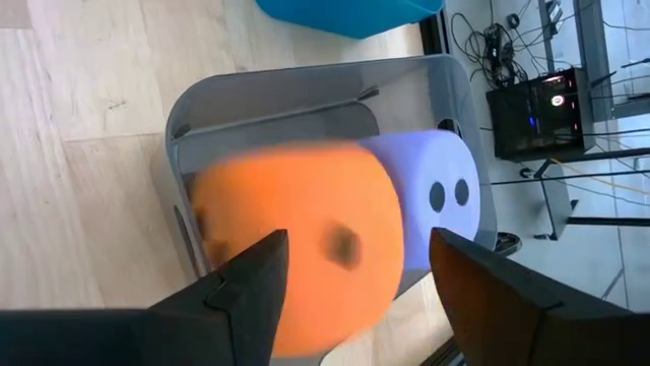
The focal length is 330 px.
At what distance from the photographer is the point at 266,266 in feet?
0.255

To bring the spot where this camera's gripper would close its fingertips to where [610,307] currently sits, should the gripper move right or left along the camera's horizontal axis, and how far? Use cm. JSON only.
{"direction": "right", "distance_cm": 3.9}

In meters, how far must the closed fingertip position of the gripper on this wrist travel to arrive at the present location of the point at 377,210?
0.039

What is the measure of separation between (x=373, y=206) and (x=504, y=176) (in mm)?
2418

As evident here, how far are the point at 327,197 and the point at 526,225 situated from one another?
107.31 inches

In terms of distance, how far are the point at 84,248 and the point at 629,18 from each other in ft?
9.593

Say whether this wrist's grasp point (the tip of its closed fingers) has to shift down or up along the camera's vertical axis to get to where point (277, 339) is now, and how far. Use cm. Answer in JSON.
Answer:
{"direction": "down", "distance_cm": 3.9}

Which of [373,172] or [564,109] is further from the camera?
[564,109]

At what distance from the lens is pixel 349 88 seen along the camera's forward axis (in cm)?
22.1

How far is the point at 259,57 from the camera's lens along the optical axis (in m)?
0.217

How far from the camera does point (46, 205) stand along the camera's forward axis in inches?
5.80

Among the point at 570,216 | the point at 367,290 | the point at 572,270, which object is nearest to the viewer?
the point at 367,290

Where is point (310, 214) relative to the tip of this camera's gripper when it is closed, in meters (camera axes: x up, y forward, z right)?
(0.007, 0.020, -0.017)

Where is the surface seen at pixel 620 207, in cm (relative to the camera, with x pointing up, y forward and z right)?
(-18.0, 244.5, 219.3)

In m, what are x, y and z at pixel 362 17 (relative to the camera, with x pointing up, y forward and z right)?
(0.116, 0.230, 0.024)

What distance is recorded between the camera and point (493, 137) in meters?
2.180

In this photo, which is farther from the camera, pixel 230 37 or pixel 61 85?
pixel 230 37

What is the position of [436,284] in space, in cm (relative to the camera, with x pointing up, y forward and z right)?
(-3.0, 9.9, 3.3)

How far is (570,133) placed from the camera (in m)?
1.916

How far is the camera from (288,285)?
12.4 cm

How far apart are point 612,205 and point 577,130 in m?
1.033

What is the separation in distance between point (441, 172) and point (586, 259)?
3.878 meters

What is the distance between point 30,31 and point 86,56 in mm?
21

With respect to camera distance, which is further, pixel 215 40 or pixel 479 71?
pixel 479 71

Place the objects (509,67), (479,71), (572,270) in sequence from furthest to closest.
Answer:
(572,270), (509,67), (479,71)

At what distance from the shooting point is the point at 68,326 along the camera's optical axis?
0.034 m

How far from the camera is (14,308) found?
14.0 cm
